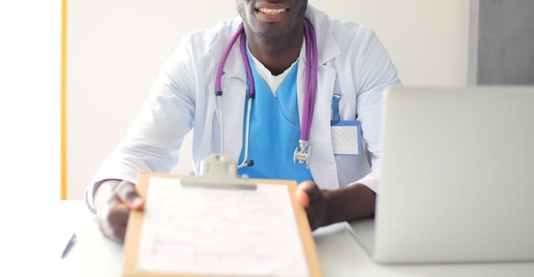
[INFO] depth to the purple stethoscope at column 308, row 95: 208 cm
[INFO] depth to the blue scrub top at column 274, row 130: 212 cm
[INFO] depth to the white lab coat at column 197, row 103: 209 cm
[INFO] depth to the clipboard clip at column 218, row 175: 155 cm
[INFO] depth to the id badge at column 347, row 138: 206 cm
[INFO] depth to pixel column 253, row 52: 217 cm
